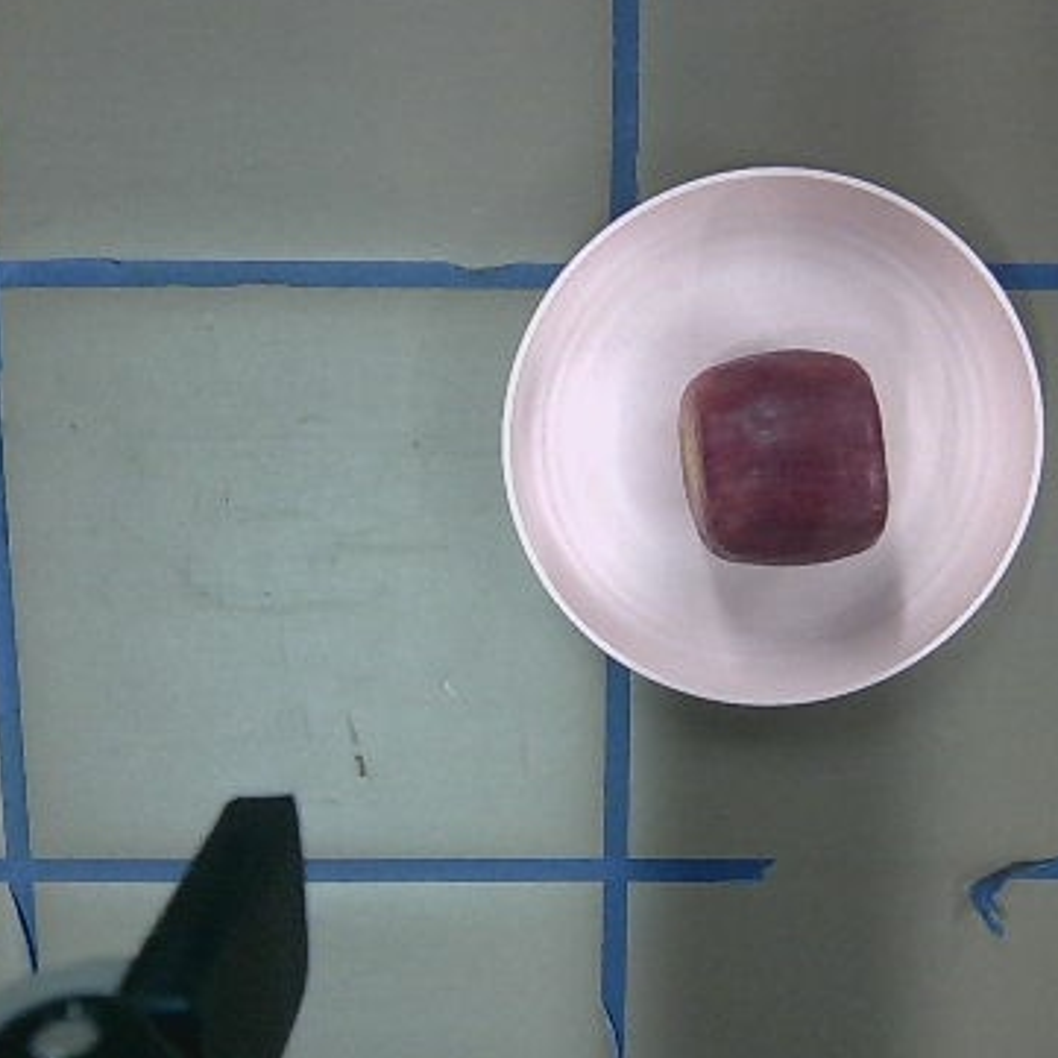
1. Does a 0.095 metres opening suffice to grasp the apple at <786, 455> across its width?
yep
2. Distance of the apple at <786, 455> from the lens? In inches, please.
17.3 inches
